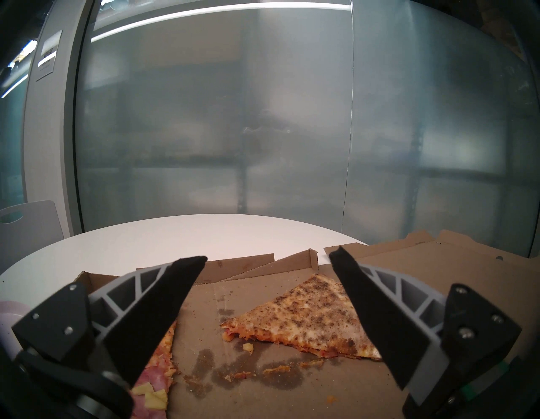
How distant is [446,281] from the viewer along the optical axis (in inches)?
13.67

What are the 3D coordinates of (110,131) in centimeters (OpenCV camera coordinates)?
(-76.8, -35.7, 90.3)

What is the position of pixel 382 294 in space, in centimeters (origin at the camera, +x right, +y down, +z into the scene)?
(4.1, 3.2, 6.8)

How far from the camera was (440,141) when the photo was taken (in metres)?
0.751

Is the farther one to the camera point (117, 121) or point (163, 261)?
point (117, 121)

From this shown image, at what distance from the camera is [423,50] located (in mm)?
681

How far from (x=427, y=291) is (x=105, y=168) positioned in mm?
1260

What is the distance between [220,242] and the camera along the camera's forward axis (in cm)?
55.7

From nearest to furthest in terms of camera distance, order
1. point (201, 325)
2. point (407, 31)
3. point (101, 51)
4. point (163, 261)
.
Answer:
point (201, 325)
point (163, 261)
point (407, 31)
point (101, 51)

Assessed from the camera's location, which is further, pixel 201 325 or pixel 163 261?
pixel 163 261

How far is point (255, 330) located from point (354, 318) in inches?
5.11

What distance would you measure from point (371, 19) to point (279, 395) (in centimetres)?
116.0

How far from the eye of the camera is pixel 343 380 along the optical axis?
0.606 ft

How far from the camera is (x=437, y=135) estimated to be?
0.748 meters

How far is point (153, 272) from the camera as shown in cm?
8.2

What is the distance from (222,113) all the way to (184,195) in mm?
400

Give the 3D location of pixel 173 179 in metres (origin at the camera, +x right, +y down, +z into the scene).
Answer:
(-0.431, -0.116, 0.918)

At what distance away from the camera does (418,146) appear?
0.769 meters

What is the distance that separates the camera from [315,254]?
16.07 inches

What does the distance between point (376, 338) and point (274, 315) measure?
0.229m

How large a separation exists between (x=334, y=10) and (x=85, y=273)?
1.148 m

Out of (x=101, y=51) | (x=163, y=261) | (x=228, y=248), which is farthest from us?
(x=101, y=51)

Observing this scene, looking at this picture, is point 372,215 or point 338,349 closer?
point 338,349
